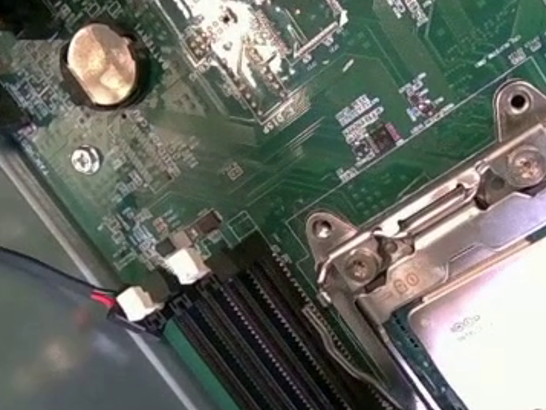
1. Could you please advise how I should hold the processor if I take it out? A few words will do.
Gently, by its edges
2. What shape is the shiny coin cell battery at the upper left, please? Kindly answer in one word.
Round
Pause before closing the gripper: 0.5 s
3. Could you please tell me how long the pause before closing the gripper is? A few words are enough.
0.5 s
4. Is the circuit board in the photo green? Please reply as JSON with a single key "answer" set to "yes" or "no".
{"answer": "yes"}
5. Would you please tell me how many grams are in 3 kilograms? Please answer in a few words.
3000 grams
6. Taking depth into account, what's the distance between the thin socket lever at 344,364 and the cpu at 531,331?
About 5.2 cm.
